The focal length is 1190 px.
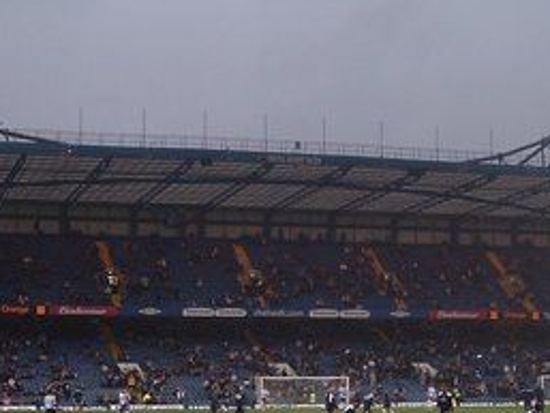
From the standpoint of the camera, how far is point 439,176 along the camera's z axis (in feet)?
247

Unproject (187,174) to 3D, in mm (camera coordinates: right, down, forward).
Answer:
(-5270, -1897, 72354)

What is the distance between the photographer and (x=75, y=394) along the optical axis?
7002cm

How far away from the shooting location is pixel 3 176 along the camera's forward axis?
72214 mm

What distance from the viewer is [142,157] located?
67511 millimetres

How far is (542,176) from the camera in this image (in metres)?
75.4

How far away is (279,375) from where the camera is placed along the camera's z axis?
77.9 m

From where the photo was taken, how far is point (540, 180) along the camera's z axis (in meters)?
76.7

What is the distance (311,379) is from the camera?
73.8 metres

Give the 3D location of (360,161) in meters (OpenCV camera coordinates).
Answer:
(5.11, -2.65, 71.42)

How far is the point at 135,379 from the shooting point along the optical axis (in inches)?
2930
